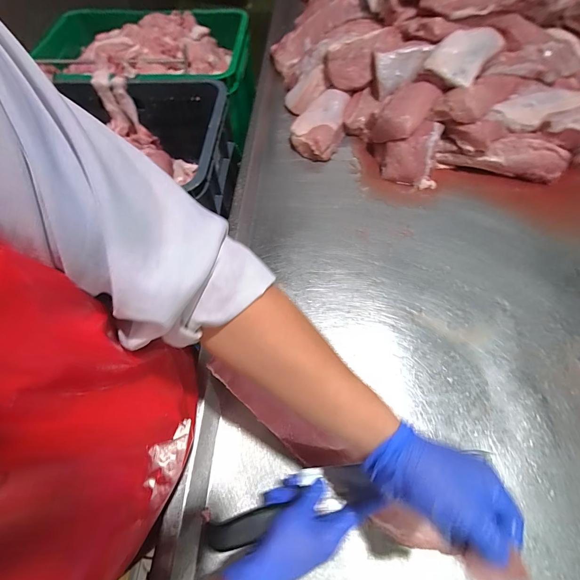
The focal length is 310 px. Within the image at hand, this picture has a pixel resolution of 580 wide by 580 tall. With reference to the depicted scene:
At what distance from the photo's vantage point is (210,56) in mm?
828

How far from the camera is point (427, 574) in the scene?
39.7 cm

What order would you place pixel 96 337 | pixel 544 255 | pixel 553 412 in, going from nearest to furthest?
pixel 96 337 < pixel 553 412 < pixel 544 255

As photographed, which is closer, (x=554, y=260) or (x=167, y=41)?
(x=554, y=260)

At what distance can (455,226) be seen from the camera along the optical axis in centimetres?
70.7

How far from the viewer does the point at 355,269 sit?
2.109 ft

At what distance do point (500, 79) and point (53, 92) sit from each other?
39.94 inches

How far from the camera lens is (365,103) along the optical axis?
0.85 meters

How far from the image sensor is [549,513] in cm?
42.5

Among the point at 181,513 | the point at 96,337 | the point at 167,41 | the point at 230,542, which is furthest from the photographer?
the point at 167,41

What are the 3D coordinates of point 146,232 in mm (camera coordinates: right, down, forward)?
(-103, -41, 222)

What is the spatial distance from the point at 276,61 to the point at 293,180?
55.3 cm

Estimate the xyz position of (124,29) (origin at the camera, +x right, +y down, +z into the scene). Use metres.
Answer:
(-0.455, -0.718, 0.854)

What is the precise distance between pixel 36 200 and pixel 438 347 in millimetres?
579

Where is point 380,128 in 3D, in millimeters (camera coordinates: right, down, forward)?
(229, -408, 783)

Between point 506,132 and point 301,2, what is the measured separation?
1.29m

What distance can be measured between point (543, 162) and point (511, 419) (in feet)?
2.06

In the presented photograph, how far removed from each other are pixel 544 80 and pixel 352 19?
559 millimetres

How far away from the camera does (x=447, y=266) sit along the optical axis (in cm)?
64.5

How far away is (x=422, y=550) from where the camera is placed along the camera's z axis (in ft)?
1.34

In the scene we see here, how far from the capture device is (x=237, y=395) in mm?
482

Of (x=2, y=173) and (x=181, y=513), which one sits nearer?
(x=2, y=173)

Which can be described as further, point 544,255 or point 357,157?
point 357,157
